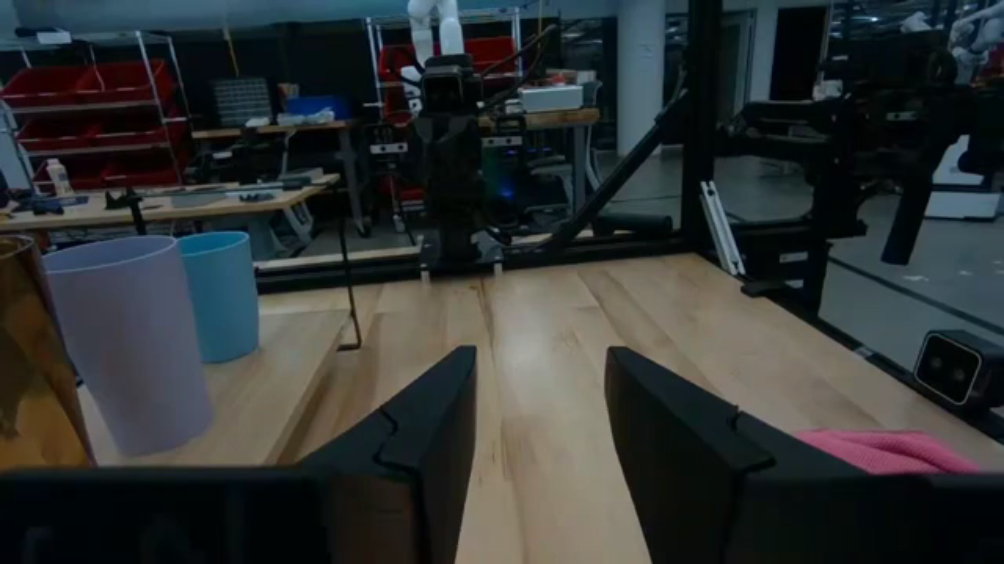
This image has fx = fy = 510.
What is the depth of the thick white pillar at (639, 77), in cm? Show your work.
Physical size ≈ 39.0 cm
Opposite edges: (619, 77), (663, 77)
Size in the image = 663 − 619 = 44 px
Depth = focal length × physical size ÷ size in the image = 510 × 39.0 ÷ 44 = 452.0 cm
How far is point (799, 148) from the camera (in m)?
0.765
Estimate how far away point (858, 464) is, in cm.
30.8
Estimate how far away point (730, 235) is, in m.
0.711
